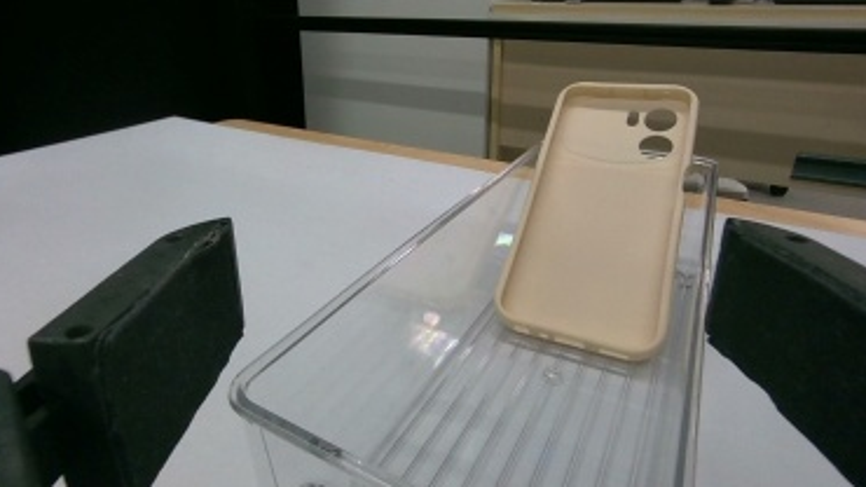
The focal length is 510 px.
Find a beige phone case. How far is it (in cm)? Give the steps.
Location: (600, 225)
Edge pixels: (529, 193), (679, 230)
Size in pixels = √((679 - 529)² + (230 - 193)²) = 154 px
Actual size ≈ 7.9 cm
Depth = focal length · actual size / size in pixels = 510 · 7.9 / 154 = 26.2 cm
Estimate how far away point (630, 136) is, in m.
0.30
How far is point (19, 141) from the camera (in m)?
1.19
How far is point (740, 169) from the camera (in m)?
1.29
